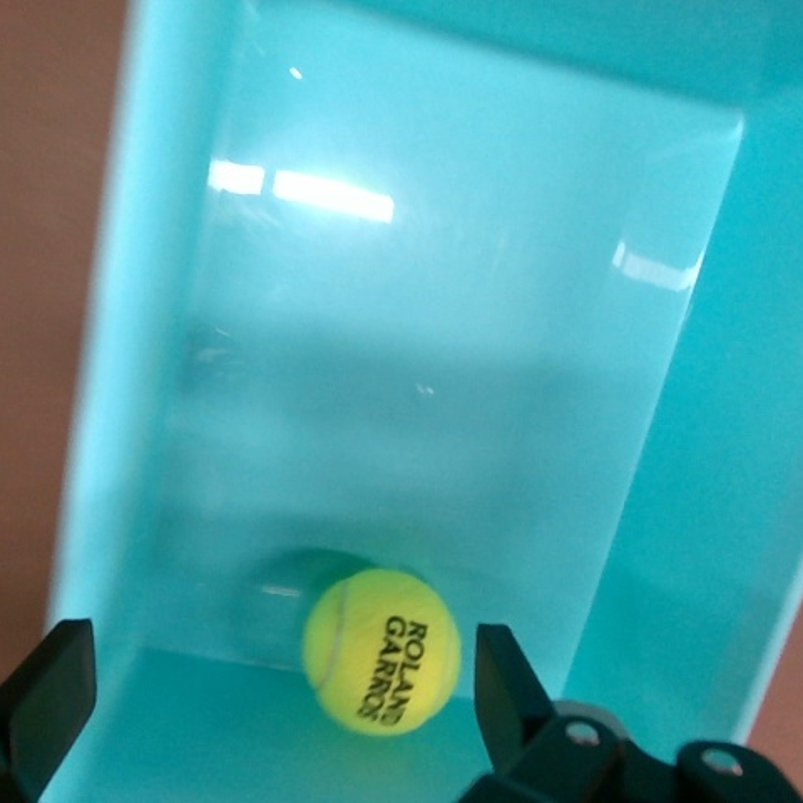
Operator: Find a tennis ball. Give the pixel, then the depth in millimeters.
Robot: (x=382, y=648), 271 mm
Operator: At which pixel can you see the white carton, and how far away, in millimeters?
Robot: This image doesn't seem to have a white carton in it.
